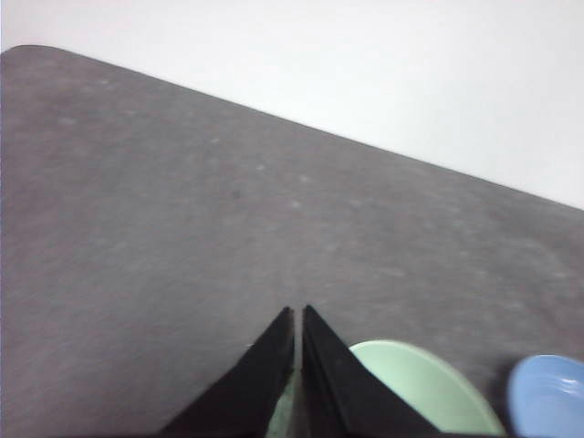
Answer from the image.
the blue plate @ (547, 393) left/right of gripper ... Right.
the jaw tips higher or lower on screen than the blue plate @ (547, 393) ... Higher.
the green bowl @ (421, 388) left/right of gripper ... Right.
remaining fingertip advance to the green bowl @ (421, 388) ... 15.0cm.
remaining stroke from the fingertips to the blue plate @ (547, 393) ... 21.7cm.
